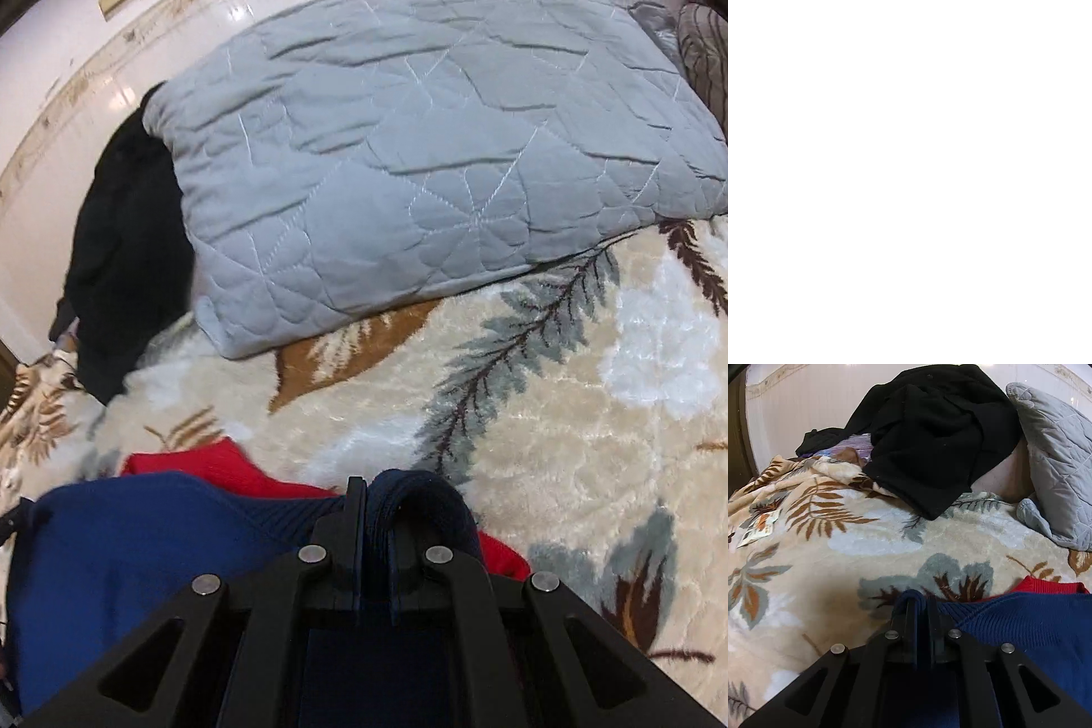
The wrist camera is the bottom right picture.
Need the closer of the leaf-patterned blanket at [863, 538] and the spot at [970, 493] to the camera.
Closer: the leaf-patterned blanket at [863, 538]
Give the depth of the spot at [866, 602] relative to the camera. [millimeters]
Estimated at 159 mm.
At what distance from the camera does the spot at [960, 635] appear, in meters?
Depth: 0.071 m.
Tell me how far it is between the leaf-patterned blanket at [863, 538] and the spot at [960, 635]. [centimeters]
My estimate is 18.1 cm.
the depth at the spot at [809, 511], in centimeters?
That's 23.8 cm.
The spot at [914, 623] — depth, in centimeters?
Its depth is about 8.3 cm.
